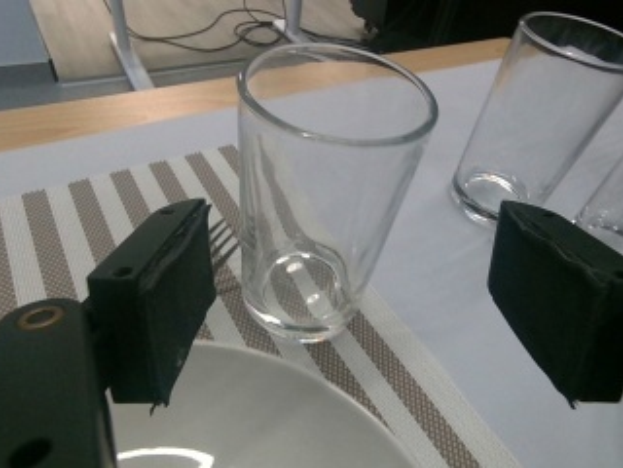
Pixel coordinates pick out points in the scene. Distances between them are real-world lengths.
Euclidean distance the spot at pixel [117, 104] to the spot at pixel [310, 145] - 28.5 cm
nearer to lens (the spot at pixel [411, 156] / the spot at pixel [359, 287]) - the spot at pixel [411, 156]
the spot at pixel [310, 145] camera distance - 11.2 cm
